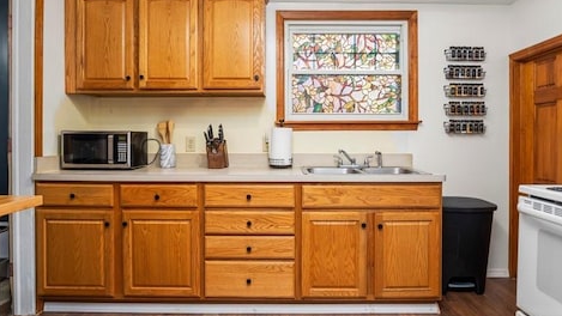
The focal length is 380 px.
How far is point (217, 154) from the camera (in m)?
2.797
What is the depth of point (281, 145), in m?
2.793
